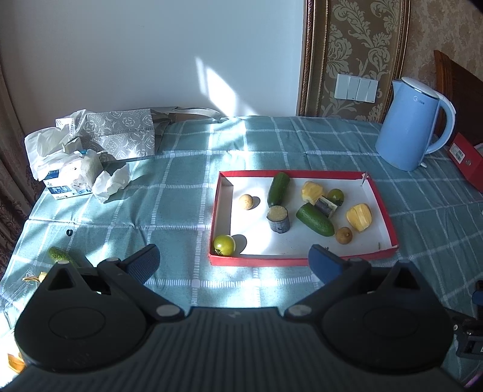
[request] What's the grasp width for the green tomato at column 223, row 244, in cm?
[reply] 3.2 cm
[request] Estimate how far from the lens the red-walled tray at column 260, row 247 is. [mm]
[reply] 350 mm
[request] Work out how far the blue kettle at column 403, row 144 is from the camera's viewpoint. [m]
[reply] 0.452 m
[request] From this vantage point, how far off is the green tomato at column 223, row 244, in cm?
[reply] 32.1 cm
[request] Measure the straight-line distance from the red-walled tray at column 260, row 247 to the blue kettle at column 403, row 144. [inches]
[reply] 18.1 in
